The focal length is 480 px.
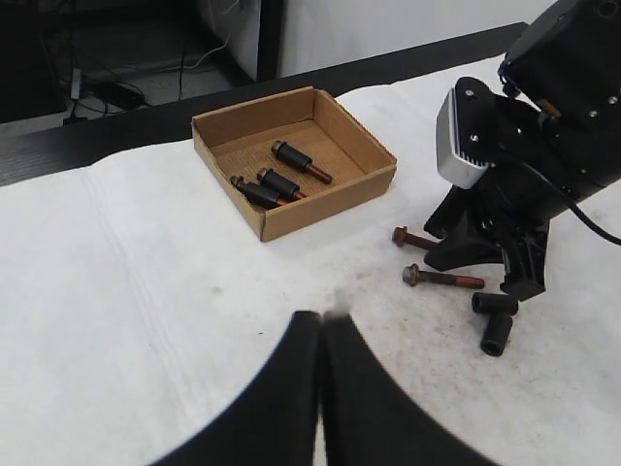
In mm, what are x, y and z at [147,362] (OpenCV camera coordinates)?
(-118, 109, 349)

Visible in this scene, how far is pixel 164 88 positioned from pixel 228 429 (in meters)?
1.88

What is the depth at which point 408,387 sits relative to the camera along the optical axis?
0.36 metres

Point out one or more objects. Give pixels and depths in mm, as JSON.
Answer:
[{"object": "cardboard box", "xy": [369, 182], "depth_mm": 465}]

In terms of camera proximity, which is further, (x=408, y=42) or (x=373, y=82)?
(x=408, y=42)

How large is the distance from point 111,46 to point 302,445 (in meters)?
2.14

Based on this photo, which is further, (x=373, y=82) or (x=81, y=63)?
(x=81, y=63)

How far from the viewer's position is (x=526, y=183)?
32.2cm

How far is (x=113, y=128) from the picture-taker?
52.6 centimetres

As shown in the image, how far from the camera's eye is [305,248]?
44.2cm

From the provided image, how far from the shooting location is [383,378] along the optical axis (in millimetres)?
86

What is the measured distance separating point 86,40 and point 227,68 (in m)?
0.58

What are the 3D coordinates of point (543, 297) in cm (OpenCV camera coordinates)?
(21.1, 7.8, 43.8)

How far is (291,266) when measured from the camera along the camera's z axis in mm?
425

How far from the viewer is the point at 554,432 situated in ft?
1.16

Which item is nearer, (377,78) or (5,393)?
(5,393)

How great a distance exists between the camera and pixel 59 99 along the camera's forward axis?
1.61 meters

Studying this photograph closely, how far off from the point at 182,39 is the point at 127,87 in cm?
41.7
